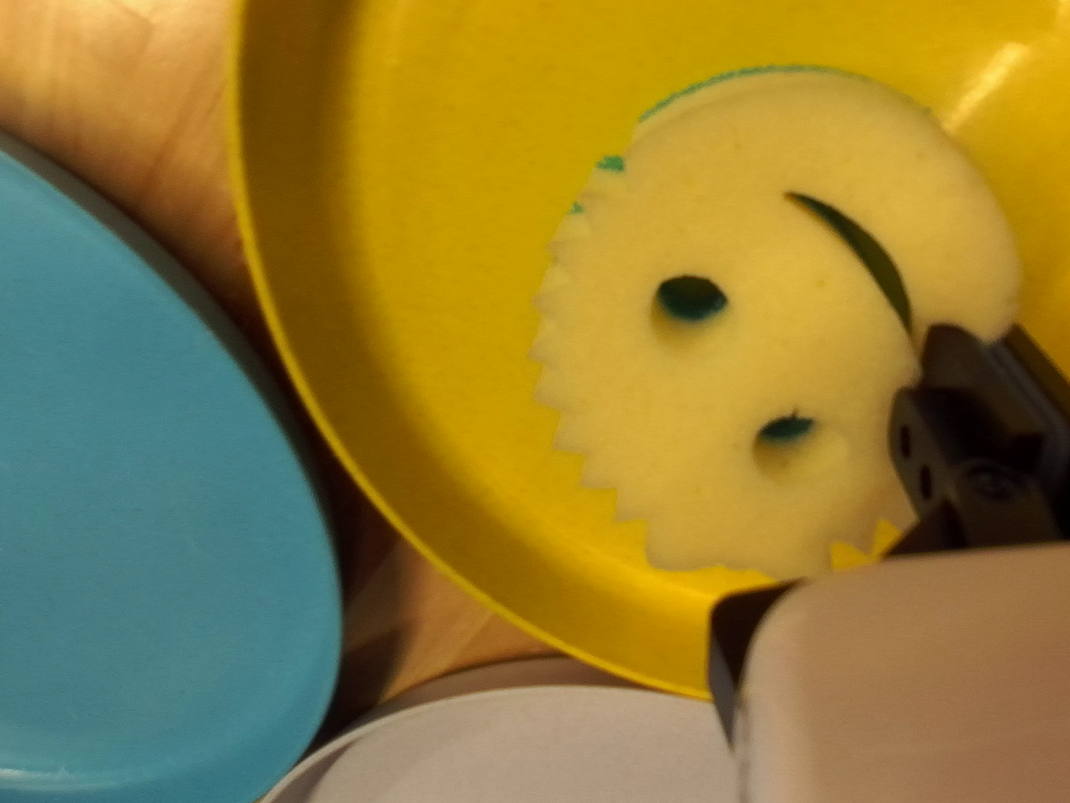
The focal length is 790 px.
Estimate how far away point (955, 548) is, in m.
0.105
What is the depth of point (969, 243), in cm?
14.1
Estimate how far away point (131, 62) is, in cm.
17.2
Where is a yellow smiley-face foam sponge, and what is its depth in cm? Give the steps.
Position in the image: (722, 349)
Opposite edges: (646, 548), (882, 85)
Size in the image = √((882 - 646)² + (548 - 85)²) = 520 px
Actual size ≈ 10.3 cm
Depth = focal length × actual size / size in the image = 790 × 10.3 / 520 = 15.6 cm
